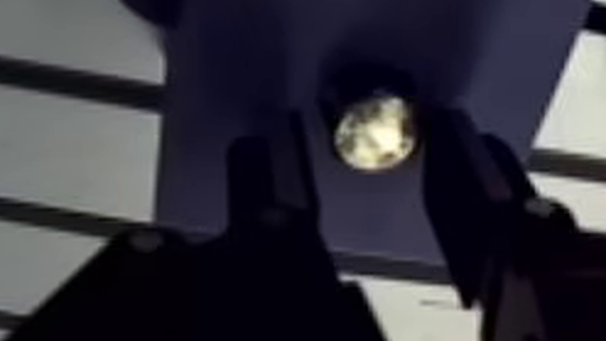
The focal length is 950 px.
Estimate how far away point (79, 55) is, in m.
0.258
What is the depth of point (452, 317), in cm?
30.7
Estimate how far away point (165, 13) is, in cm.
23.3
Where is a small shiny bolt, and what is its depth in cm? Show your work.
Pixel: (376, 128)
Opposite edges: (334, 132), (415, 132)
Apparent size = 415 - 334 = 81 px
Physical size: about 1.6 cm
Distance from the camera = focal length * physical size / apparent size = 950 * 1.6 / 81 = 18.8 cm
